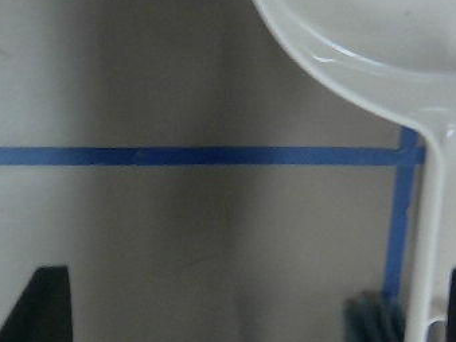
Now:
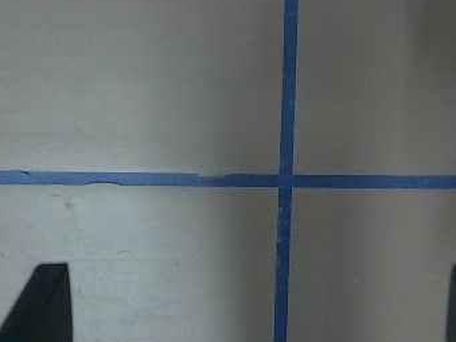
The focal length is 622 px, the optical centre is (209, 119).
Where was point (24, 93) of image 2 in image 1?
out of view
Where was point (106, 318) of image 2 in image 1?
out of view
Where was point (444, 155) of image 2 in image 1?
[169, 118]
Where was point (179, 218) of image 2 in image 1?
out of view
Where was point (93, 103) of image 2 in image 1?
out of view
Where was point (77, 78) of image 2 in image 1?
out of view
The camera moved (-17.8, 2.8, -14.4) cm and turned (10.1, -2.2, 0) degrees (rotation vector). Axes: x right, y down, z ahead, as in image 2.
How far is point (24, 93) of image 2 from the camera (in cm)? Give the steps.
In image 1: out of view, so can't triangulate
Depth ≈ 43.6 cm
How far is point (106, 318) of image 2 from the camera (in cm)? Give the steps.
In image 1: out of view, so can't triangulate
Depth ≈ 45.4 cm
